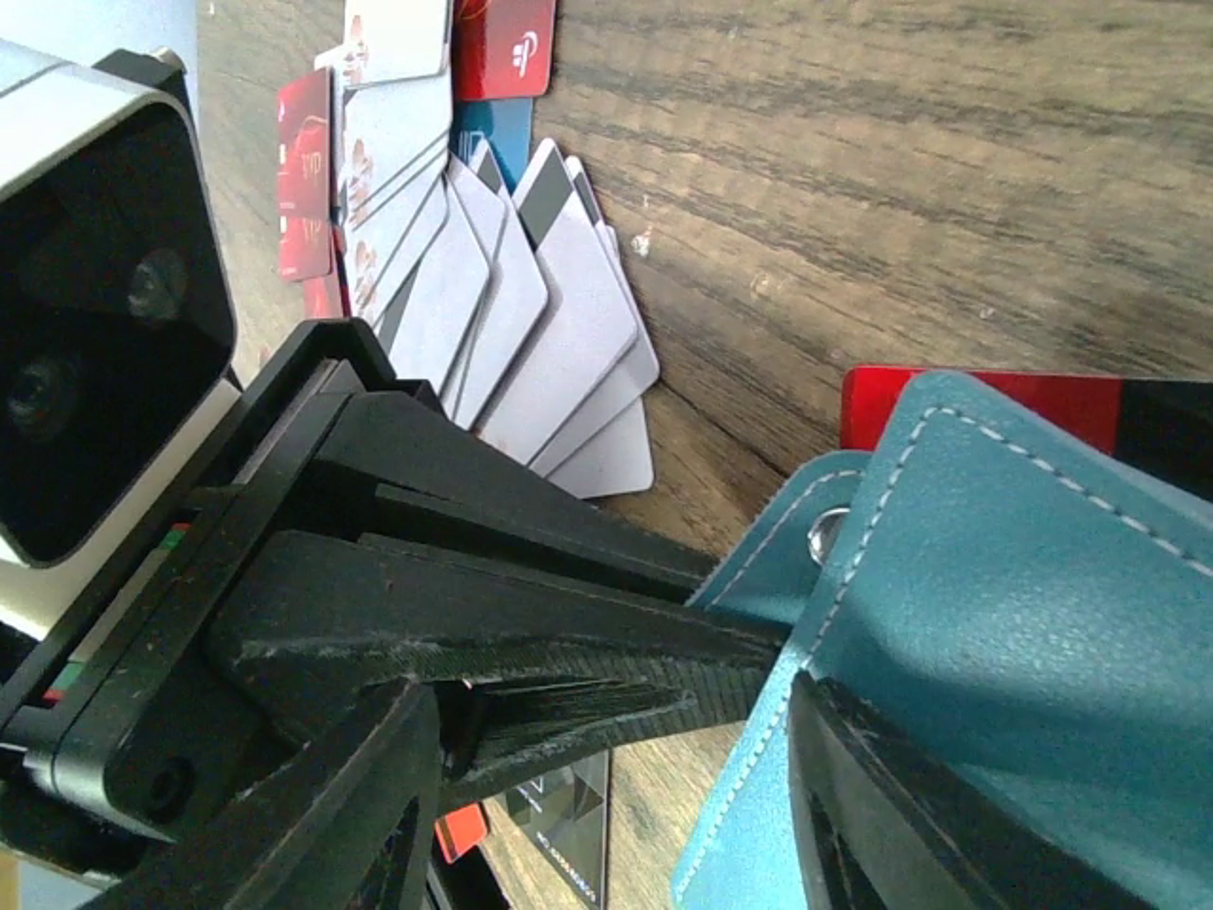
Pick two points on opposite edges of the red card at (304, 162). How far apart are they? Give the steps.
True size: about 5.3 cm
Endpoints: (304, 78), (304, 215)
Size in the image = 215 - 78 = 137 px
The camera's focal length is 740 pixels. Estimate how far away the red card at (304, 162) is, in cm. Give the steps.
Depth = focal length * true size / size in the image = 740 * 5.3 / 137 = 28.6 cm
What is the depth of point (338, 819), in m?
0.066
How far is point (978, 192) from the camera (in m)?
0.090
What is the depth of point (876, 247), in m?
0.102
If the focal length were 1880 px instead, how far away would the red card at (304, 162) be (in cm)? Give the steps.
Depth = focal length * true size / size in the image = 1880 * 5.3 / 137 = 72.7 cm
